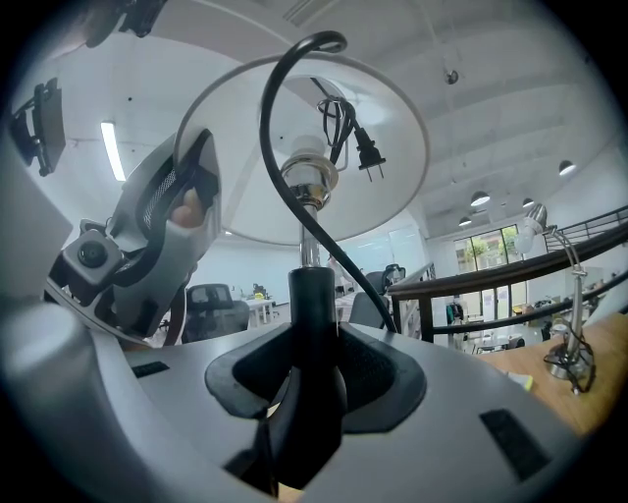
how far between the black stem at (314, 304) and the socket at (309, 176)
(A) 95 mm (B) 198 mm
(A)
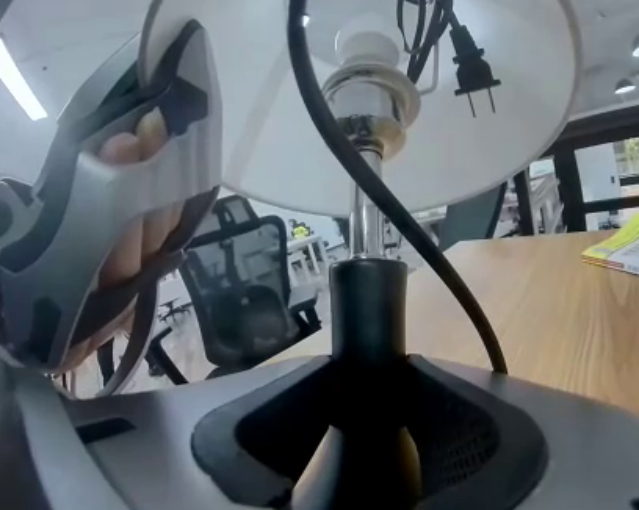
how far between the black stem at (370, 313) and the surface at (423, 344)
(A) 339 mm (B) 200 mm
(B)
